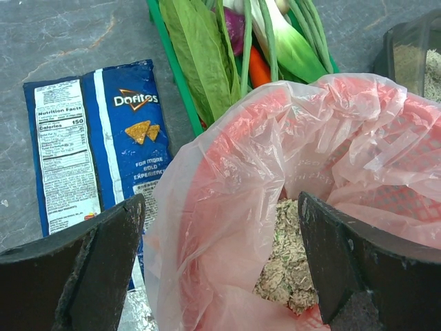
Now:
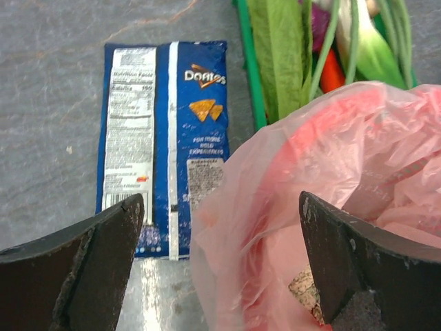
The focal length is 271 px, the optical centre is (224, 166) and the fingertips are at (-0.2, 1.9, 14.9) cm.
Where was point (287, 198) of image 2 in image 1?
[213, 214]
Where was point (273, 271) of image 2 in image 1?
[213, 288]
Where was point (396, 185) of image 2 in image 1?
[333, 168]
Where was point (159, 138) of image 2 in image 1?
[100, 171]
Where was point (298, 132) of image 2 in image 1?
[212, 146]
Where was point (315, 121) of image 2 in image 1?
[228, 131]
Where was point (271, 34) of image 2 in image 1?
[190, 47]
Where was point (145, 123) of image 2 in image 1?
[83, 157]
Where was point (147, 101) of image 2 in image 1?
[80, 134]
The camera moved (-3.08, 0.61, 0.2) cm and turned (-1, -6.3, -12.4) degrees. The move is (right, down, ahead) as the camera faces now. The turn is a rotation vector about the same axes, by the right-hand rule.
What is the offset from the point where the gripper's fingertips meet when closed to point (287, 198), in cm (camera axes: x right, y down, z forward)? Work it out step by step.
In image 1: (213, 214)
Lens distortion: small
With the camera's turn undone = (213, 214) rotated by (1, 6.3, 12.4) degrees = (233, 209)
Disparity in x = 233 - 287 = -54 px
Pixels from centre = 233 - 224 = 9 px
Depth = (focal length * move right - pixels from centre * move ahead) / disparity = (271 * (-3.08) - 9 * 0.2) / (-54) = (-834.68 - 1.8) / (-54) = -836.48 / (-54) = 15.5 cm
Right of the camera = (x - centre x) * depth / focal length = (287 - 224) * 15.5 / 271 = 3.6 cm
Down from the camera = (y - centre y) * depth / focal length = (198 - 166) * 15.5 / 271 = 1.8 cm
From the fingertips = (right, down, depth) - fingertips = (3.6, 1.8, 15.5) - (-0.2, 1.9, 14.9) = (3.8, -0.1, 0.6) cm
Between the fingers? maybe
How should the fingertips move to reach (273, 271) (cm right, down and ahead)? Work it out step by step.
In image 1: (213, 288)
Lens distortion: small
With the camera's turn undone = (213, 288) rotated by (1, 6.3, 12.4) degrees = (217, 280)
Disparity in x = 217 - 273 = -56 px
Pixels from centre = 217 - 224 = -7 px
Depth = (focal length * move right - pixels from centre * move ahead) / disparity = (271 * (-3.08) - (-7) * 0.2) / (-56) = (-834.68 - (-1.4)) / (-56) = -833.28 / (-56) = 14.9 cm
Right of the camera = (x - centre x) * depth / focal length = (273 - 224) * 14.9 / 271 = 2.7 cm
Down from the camera = (y - centre y) * depth / focal length = (271 - 166) * 14.9 / 271 = 5.8 cm
From the fingertips = (right, down, depth) - fingertips = (2.7, 5.8, 14.9) - (-0.2, 1.9, 14.9) = (2.9, 3.9, 0.0) cm
Between the fingers? no
